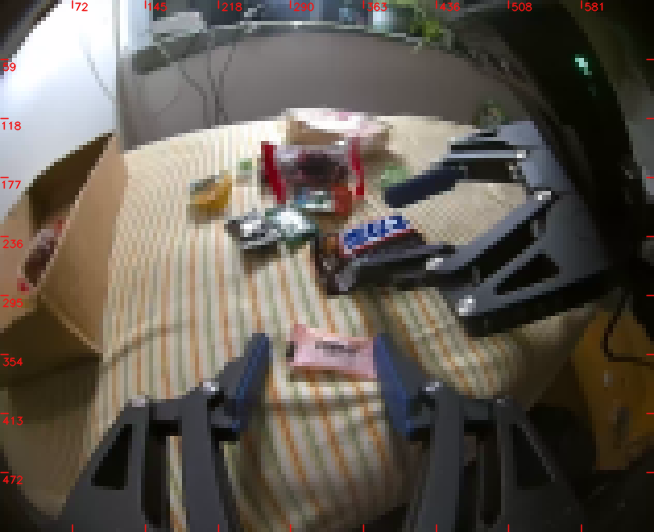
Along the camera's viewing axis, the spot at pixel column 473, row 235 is 19.0cm out.
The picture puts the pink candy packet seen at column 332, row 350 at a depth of 12.0cm.
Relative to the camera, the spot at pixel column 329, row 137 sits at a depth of 23.2cm.
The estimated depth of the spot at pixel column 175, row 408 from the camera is 6.4cm.
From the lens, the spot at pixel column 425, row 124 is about 36.1cm away.
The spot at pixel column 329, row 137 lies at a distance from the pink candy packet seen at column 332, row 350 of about 20.9cm.
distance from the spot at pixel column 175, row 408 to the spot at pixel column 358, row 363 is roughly 8.5cm
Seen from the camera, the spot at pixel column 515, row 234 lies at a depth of 7.8cm.
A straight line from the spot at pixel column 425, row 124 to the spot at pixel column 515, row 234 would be 38.9cm long.
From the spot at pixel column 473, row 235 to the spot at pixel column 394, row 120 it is 27.6cm.
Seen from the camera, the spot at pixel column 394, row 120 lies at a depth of 35.4cm.
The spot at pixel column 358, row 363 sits 11.7cm from the camera.
